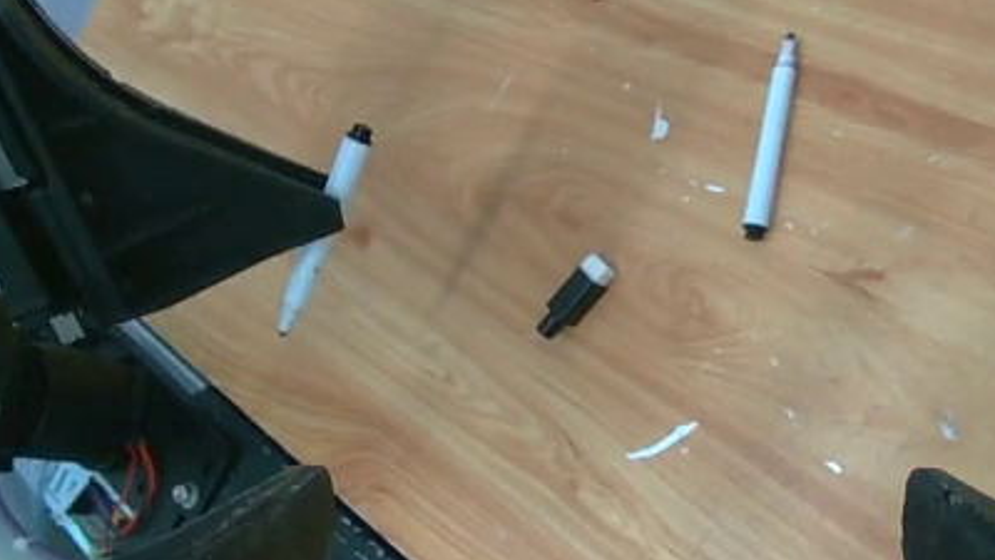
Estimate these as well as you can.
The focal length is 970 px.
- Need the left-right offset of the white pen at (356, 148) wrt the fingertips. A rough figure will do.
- 0.09 meters left
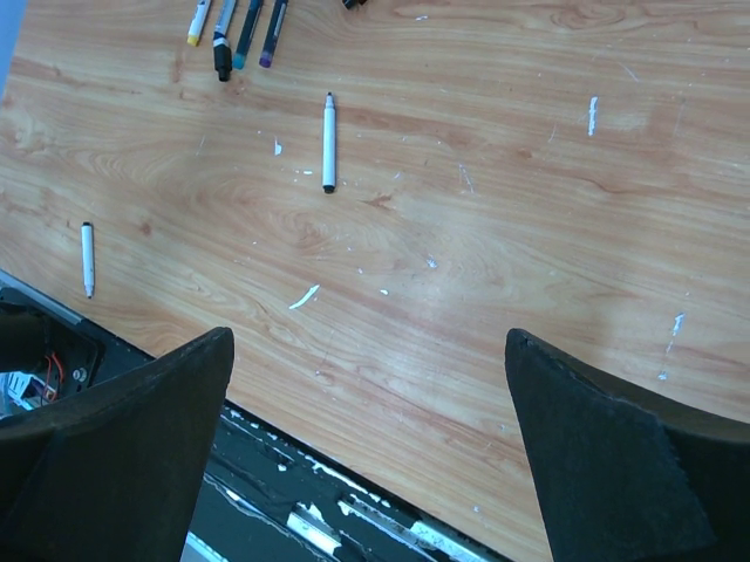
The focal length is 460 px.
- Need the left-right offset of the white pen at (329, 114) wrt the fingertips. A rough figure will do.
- 0.03 meters left
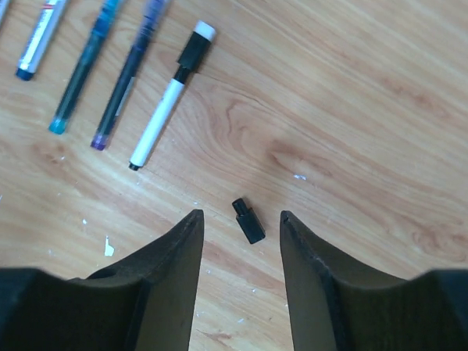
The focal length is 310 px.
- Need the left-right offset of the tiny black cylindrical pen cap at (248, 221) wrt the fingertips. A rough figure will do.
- 0.01 meters right
